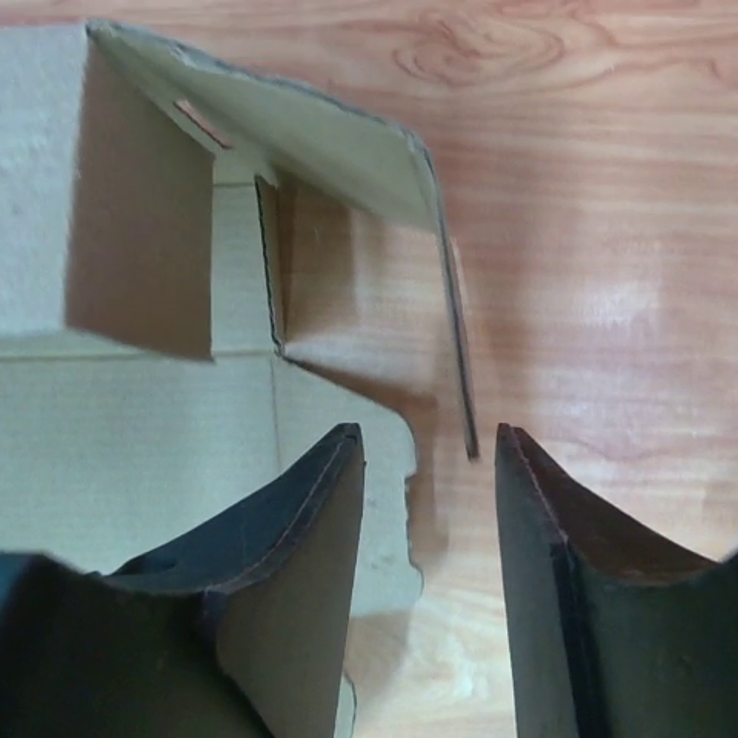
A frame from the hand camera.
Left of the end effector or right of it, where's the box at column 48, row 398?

Left

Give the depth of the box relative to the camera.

About 8 inches

